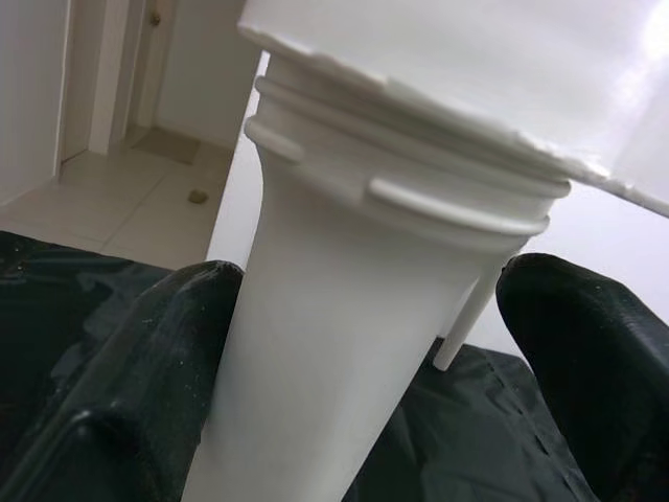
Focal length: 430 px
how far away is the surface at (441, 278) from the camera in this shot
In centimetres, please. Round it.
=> 6 cm
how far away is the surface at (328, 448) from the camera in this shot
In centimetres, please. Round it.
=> 8 cm
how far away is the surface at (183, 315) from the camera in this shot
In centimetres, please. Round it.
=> 7 cm
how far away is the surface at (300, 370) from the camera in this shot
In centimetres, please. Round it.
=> 7 cm
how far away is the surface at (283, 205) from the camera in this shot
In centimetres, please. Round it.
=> 6 cm
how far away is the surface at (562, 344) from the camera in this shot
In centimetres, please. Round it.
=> 7 cm
